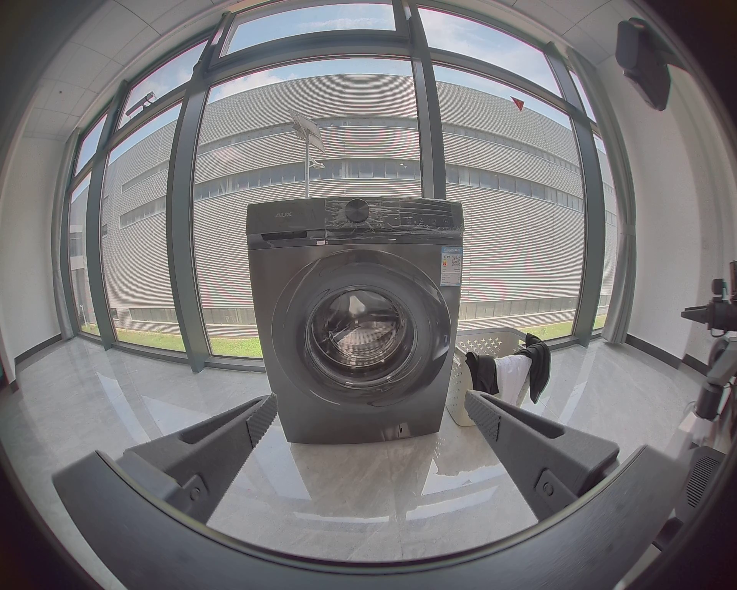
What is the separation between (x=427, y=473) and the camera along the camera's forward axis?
1.752ft

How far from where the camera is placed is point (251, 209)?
470mm

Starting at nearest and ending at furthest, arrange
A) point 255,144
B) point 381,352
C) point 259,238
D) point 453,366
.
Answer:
1. point 259,238
2. point 381,352
3. point 453,366
4. point 255,144

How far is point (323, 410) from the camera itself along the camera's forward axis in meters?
0.612

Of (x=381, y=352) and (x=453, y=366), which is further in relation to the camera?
(x=453, y=366)

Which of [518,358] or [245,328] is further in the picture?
[245,328]

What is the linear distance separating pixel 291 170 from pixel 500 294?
148.2cm

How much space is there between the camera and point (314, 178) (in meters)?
1.002

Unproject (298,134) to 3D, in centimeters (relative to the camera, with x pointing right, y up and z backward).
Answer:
(-39.3, 90.8, -91.0)

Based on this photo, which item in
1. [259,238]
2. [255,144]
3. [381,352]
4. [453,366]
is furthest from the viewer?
[255,144]

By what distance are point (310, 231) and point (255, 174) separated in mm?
907

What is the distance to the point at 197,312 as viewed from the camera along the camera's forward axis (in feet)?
3.589

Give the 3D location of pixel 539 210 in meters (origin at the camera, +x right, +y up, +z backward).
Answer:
(1.196, 0.583, -1.059)

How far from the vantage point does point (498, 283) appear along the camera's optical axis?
1142mm

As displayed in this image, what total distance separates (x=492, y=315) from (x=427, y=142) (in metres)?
1.111

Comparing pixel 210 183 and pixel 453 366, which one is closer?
pixel 453 366

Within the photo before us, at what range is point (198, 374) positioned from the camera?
1039 millimetres

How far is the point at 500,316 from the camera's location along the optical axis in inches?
47.12

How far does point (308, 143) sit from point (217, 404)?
1.494 meters

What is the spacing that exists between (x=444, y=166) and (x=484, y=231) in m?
0.458

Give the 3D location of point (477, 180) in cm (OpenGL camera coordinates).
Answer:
(65.6, 68.5, -101.0)

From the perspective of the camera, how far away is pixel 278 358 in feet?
1.782

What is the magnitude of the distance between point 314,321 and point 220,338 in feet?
3.608
